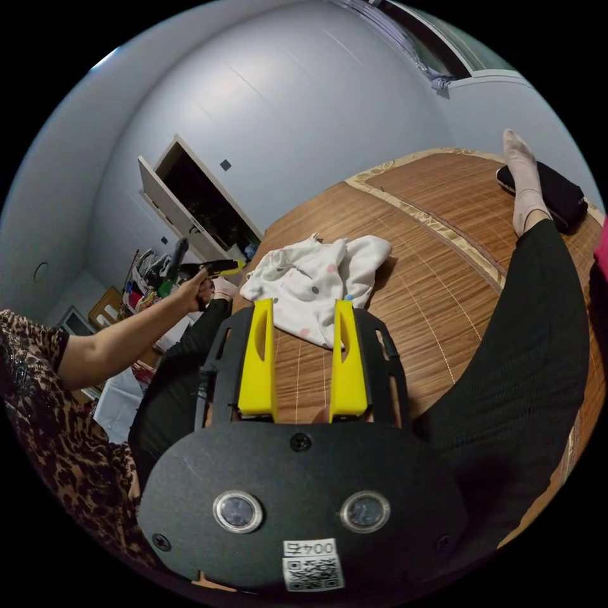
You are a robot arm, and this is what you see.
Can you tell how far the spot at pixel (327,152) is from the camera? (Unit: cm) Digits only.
141.5
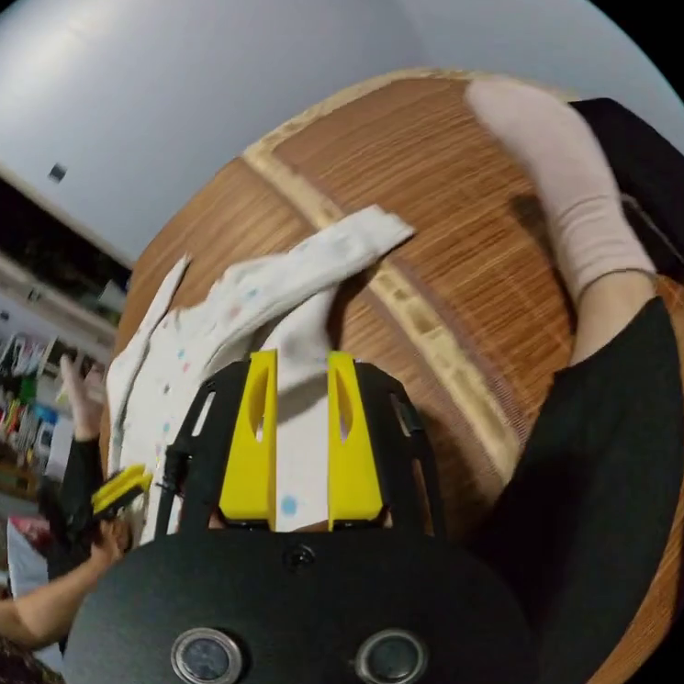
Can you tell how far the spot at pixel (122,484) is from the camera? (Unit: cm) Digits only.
27.8
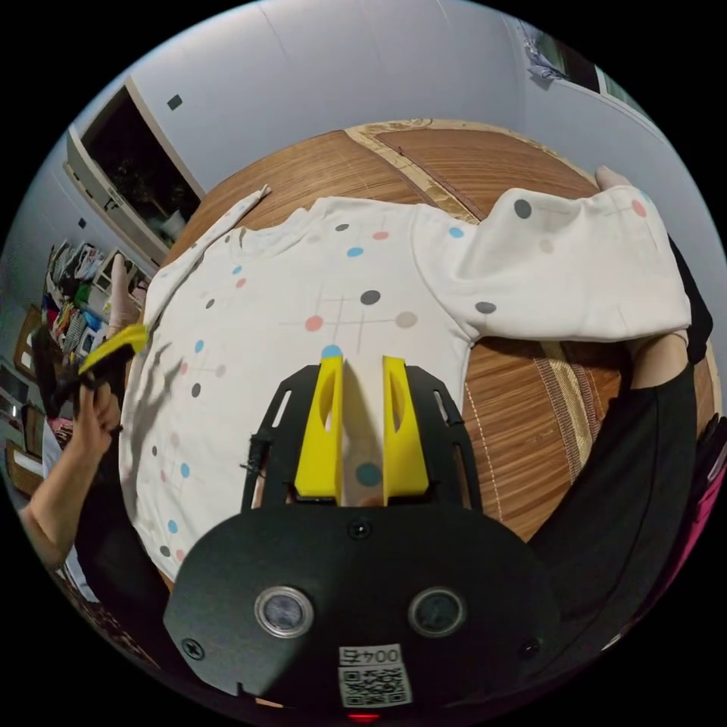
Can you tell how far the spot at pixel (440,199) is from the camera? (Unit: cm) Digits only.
27.2
